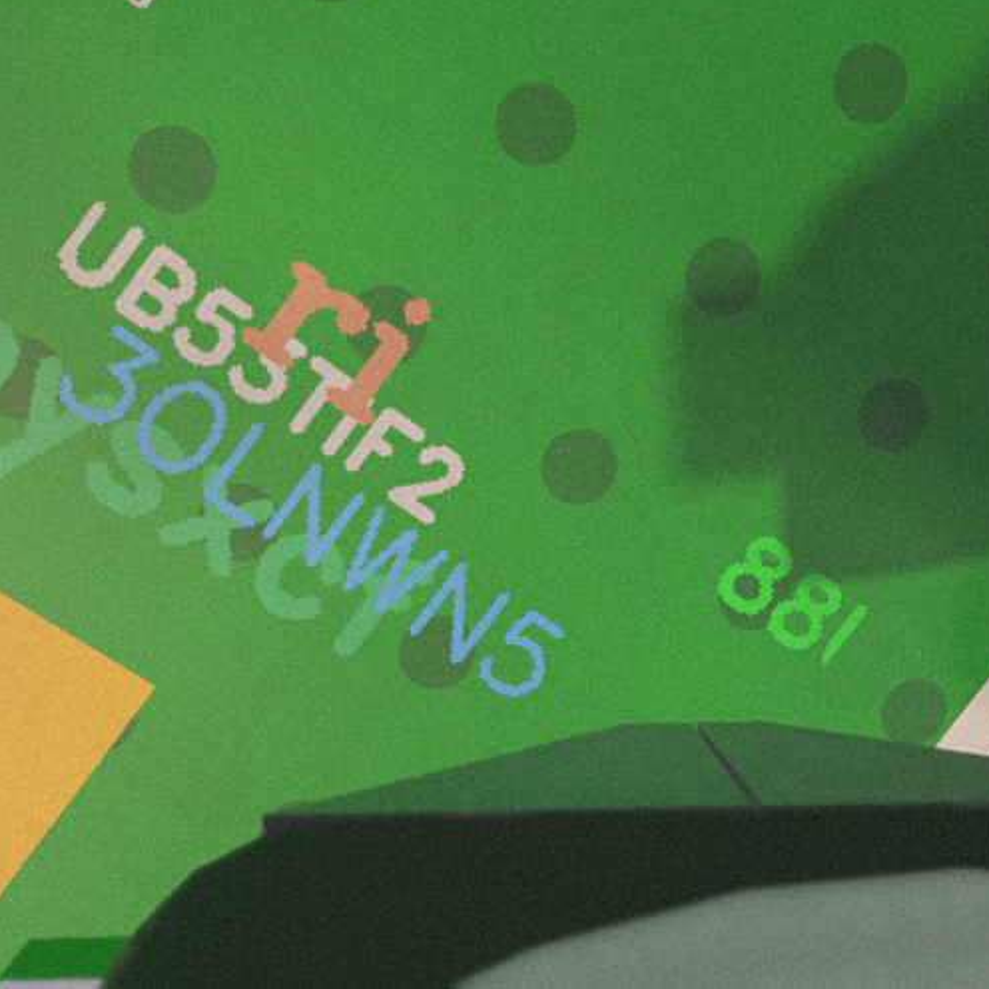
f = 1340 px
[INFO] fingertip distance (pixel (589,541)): 3.8 cm
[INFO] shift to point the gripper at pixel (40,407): Left 7.1 cm, up 3.4 cm
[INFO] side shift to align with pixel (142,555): Left 6.1 cm
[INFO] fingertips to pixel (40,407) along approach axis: 2.0 cm
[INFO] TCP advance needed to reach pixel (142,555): 2.3 cm
